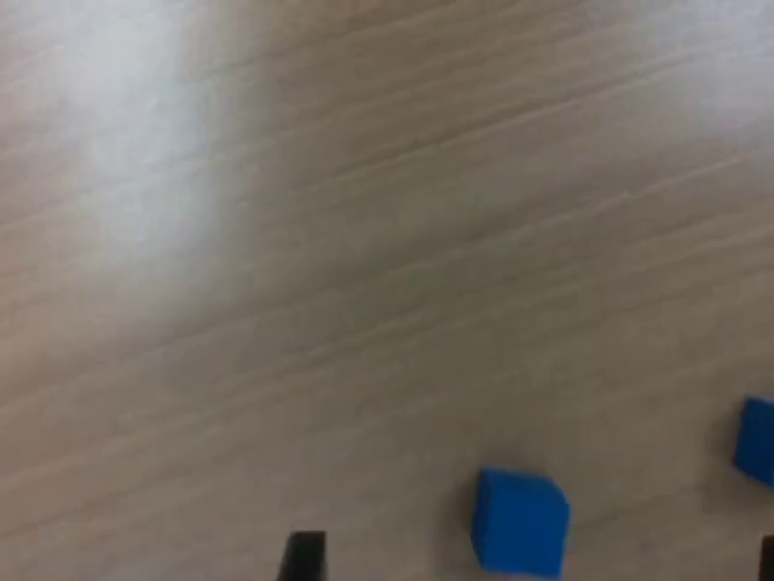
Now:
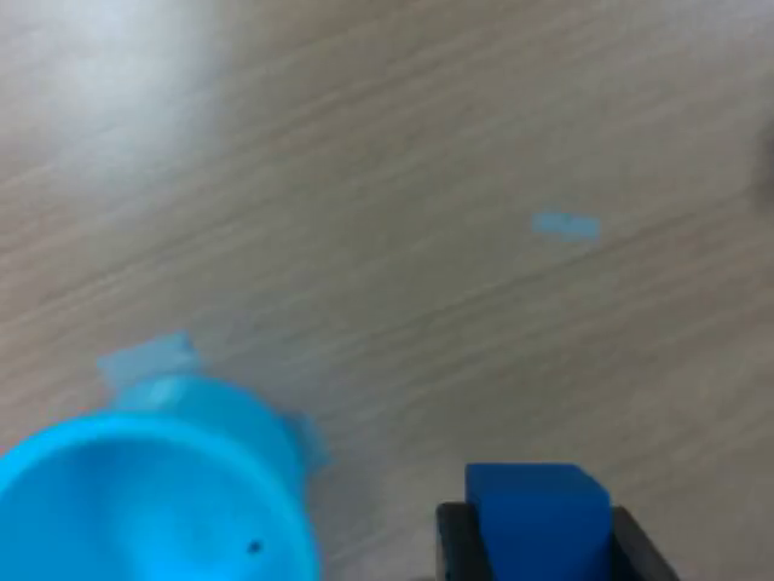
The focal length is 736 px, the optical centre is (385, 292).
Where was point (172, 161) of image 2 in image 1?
[123, 410]
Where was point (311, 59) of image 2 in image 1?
[269, 324]
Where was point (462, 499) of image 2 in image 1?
out of view
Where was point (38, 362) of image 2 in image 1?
out of view
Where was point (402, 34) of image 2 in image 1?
[358, 307]
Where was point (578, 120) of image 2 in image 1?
[523, 399]
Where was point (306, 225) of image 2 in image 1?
[249, 480]
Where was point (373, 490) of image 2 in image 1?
out of view
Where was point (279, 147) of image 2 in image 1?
[230, 403]
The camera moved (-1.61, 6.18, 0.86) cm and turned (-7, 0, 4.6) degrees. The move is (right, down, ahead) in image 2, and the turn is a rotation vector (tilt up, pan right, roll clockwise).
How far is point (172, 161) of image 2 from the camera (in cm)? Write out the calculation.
Same point in image 1: (123, 410)
Lens distortion: small
With the camera's turn undone = (123, 410) rotated by (7, 0, -4.6) degrees = (133, 339)
Disparity in y = 339 - 161 = 178 px
Pixels from centre = 339 - 292 = 47 px
Depth = (focal length * move down - pixels from centre * move ahead) / disparity = (736 * 6.18 - 47 * 0.86) / 178 = (4548.48 - 40.42) / 178 = 4508.06 / 178 = 25.3 cm
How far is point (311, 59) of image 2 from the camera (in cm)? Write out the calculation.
Same point in image 1: (269, 324)
Lens distortion: small
With the camera's turn undone = (269, 324) rotated by (7, 0, -4.6) degrees = (268, 243)
Disparity in y = 243 - 59 = 184 px
Pixels from centre = 243 - 292 = -49 px
Depth = (focal length * move down - pixels from centre * move ahead) / disparity = (736 * 6.18 - (-49) * 0.86) / 184 = (4548.48 - (-42.14)) / 184 = 4590.62 / 184 = 24.9 cm
